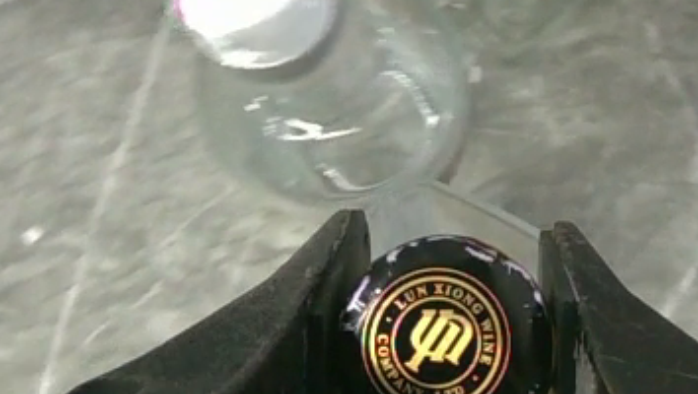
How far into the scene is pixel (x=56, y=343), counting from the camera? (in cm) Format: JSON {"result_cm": 43.8}
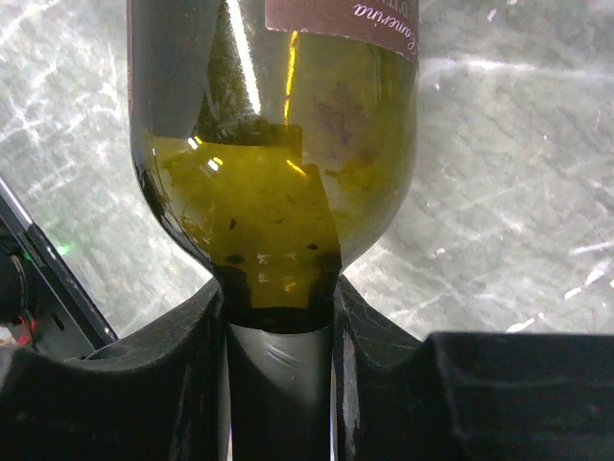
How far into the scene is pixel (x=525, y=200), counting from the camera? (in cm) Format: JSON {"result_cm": 18.1}
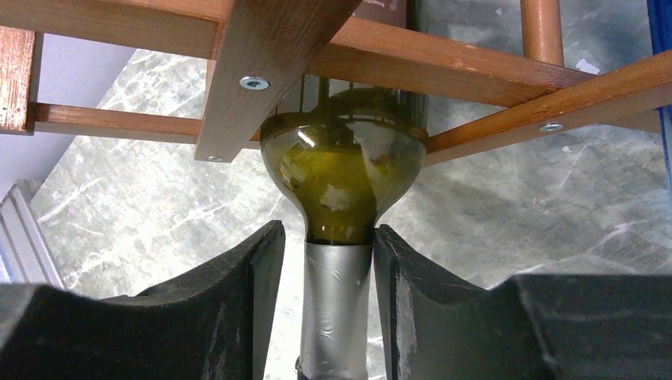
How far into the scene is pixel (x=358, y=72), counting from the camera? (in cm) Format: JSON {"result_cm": 9.8}
